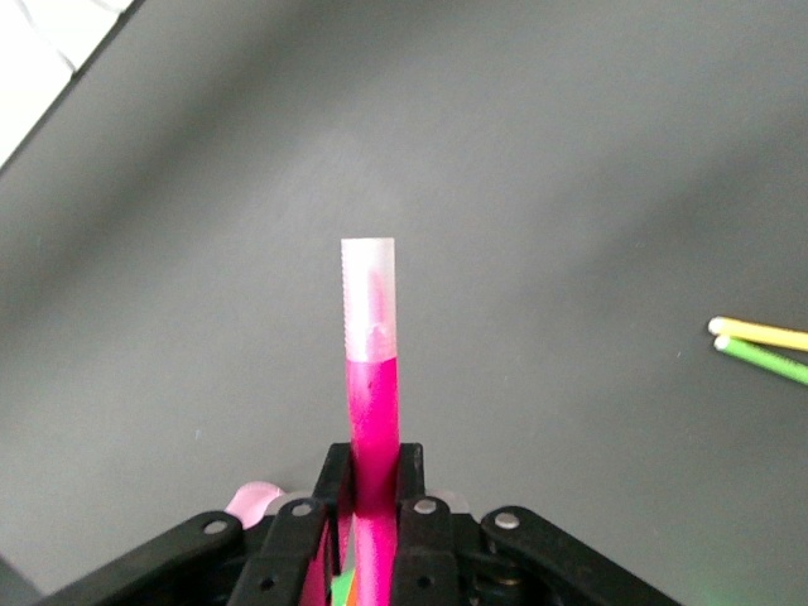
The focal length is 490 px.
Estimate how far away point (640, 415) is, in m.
0.51
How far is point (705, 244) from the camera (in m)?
0.46
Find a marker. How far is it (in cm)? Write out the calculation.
Position in the image: (373, 385)
Edge pixels: (349, 422), (399, 421)
Size in pixels = √((399 − 349)² + (422 − 421)²) = 50 px
Physical size ≈ 1.5 cm
Depth = focal length × physical size / size in pixels = 490 × 1.5 / 50 = 14.7 cm
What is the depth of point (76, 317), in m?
0.58
